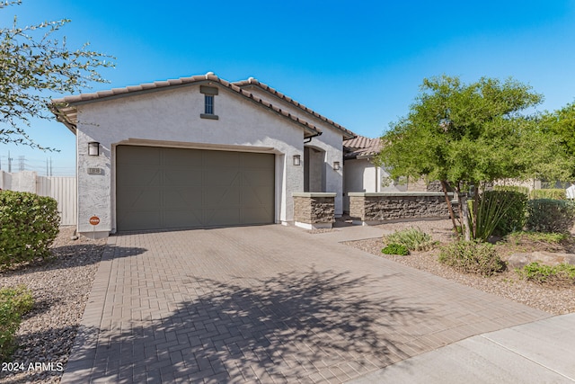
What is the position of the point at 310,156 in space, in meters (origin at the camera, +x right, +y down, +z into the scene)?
(1.20, -1.84, 15.75)

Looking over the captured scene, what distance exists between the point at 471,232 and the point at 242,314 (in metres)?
7.62

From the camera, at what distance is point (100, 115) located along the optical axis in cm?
950

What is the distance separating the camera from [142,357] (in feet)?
10.4

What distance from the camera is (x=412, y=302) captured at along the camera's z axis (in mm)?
4680

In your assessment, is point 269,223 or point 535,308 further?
point 269,223

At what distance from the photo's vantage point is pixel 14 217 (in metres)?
6.08

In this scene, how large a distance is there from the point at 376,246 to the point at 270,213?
17.6 feet

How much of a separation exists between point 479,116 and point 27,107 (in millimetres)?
8503

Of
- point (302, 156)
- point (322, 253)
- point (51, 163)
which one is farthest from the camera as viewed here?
point (51, 163)

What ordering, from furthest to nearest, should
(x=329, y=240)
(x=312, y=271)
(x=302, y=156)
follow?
(x=302, y=156), (x=329, y=240), (x=312, y=271)

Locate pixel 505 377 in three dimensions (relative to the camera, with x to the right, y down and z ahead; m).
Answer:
(2.04, 1.73, 2.81)

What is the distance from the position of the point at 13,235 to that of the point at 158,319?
4.38m

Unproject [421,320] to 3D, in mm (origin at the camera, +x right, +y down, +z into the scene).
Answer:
(1809, 1730, 4039)

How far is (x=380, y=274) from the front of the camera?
6188mm

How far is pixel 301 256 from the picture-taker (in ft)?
25.2

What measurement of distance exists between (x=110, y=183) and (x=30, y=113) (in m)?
7.29

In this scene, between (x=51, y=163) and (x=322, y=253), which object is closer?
(x=322, y=253)

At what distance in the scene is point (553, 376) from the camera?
2.82 meters

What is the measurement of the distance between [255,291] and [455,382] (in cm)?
320

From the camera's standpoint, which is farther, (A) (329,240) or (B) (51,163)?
(B) (51,163)

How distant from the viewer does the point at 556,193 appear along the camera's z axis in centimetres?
2134

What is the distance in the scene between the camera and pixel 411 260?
24.0 ft
